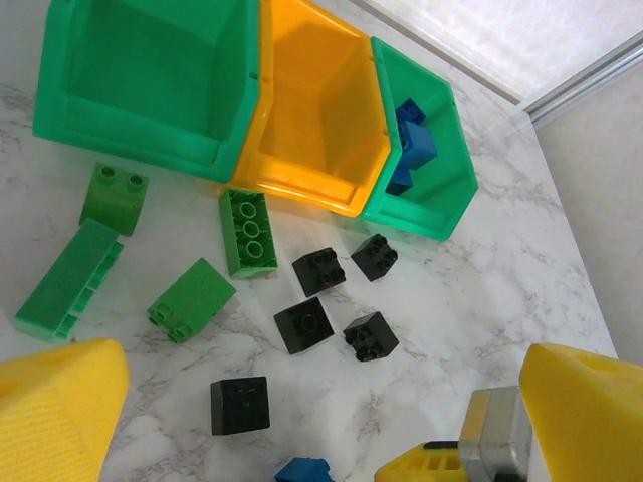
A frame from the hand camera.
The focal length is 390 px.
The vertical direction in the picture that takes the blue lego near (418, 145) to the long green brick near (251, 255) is down.
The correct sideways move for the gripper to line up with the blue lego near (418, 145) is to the right.
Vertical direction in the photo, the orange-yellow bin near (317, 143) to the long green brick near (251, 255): down.
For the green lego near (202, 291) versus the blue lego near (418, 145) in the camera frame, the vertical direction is down.
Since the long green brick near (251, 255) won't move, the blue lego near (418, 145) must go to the left in the image to meet it.
